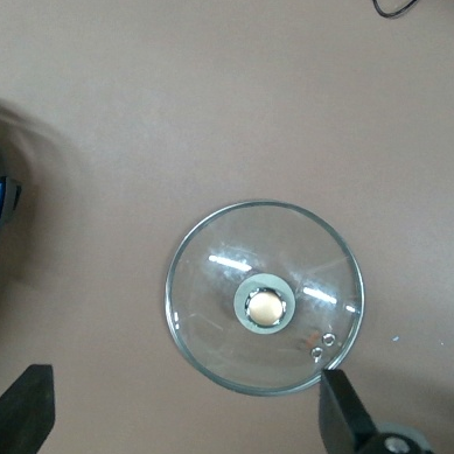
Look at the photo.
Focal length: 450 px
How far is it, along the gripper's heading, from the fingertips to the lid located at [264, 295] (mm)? About 332 mm along the axis.
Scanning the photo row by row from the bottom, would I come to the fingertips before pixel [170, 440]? No.
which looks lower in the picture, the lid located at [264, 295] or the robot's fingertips The robot's fingertips are lower in the picture.
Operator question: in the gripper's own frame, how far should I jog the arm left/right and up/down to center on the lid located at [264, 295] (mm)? It's 63 mm right and 48 mm down.
